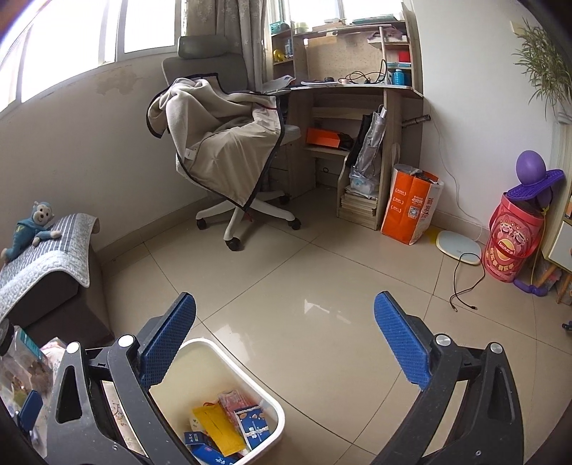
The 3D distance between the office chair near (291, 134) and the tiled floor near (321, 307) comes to 27.7 inches.
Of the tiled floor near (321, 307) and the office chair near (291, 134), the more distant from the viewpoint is the office chair.
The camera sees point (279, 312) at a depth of 27.3 inches.
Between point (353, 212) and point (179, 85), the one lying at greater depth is point (353, 212).
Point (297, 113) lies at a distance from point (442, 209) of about 39.6 inches.
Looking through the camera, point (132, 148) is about 35.2 inches away.
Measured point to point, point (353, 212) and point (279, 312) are 26.6 inches apart.
